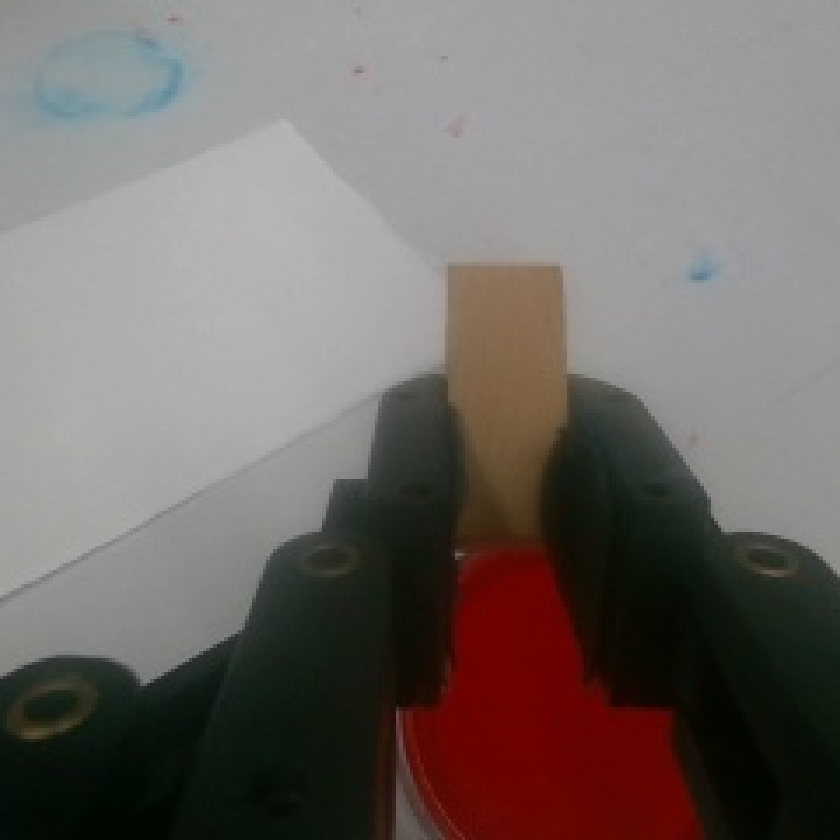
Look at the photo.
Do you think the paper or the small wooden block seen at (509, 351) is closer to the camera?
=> small wooden block
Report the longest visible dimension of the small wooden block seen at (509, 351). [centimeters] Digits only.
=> 3.4
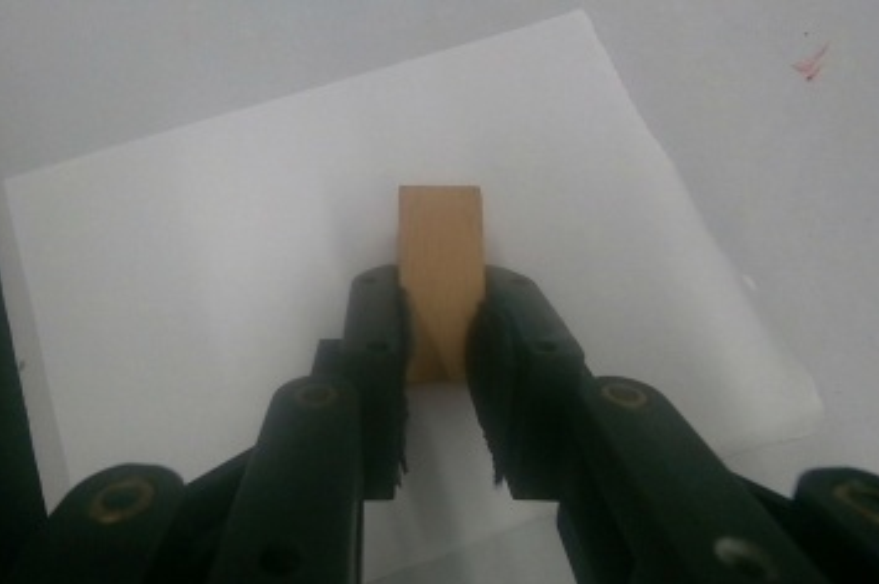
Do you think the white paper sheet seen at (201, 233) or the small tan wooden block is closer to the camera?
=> small tan wooden block
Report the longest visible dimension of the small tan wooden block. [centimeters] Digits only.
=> 3.3
